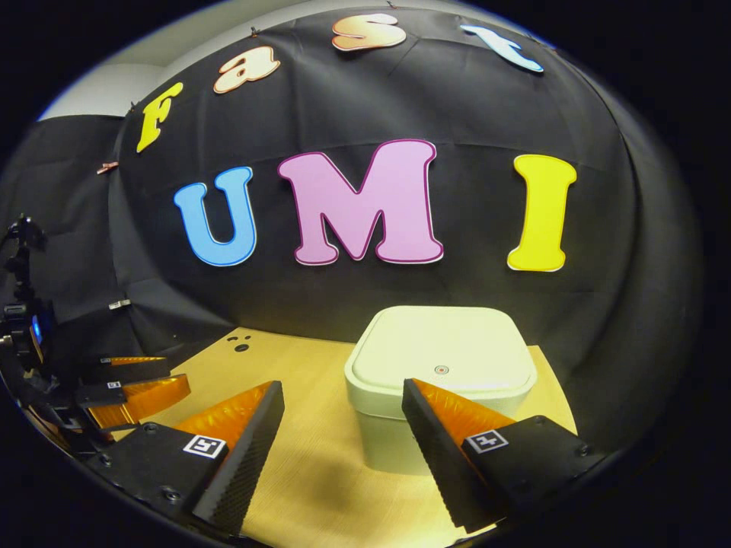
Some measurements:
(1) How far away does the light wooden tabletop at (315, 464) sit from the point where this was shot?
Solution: Approx. 30.2cm
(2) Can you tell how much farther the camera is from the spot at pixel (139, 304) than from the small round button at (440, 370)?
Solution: Approx. 44.6cm
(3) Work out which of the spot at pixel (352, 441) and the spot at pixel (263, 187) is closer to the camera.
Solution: The spot at pixel (352, 441)
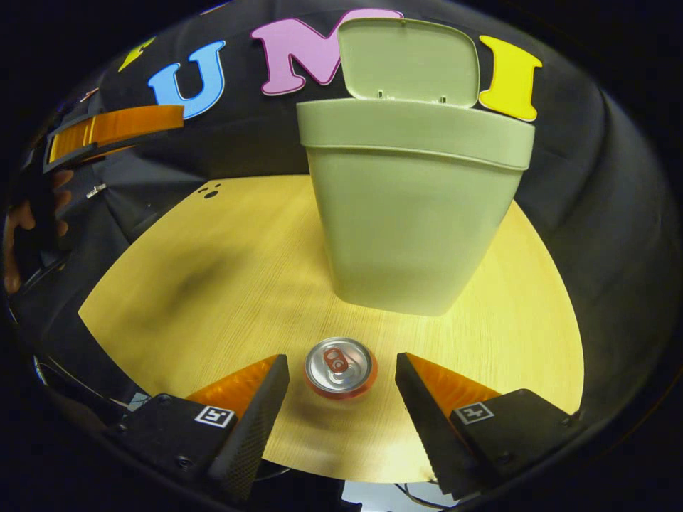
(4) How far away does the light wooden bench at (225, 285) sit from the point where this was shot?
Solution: Approx. 36.1cm
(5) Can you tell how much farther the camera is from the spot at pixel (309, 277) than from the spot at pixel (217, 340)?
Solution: Approx. 8.3cm
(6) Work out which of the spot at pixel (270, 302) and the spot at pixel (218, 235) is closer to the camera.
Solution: The spot at pixel (270, 302)
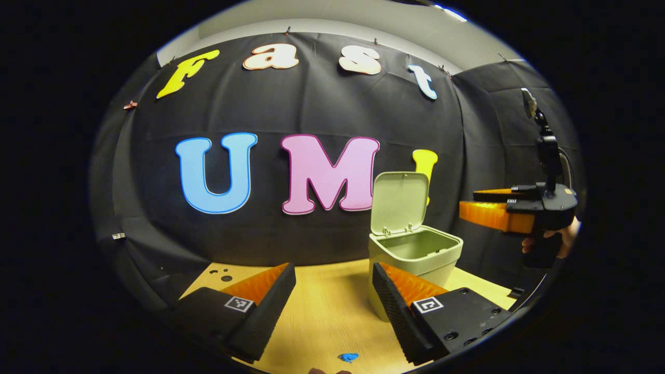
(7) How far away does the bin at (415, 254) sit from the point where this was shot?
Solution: Approx. 47.7cm
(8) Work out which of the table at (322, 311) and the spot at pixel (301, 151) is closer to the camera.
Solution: The table at (322, 311)
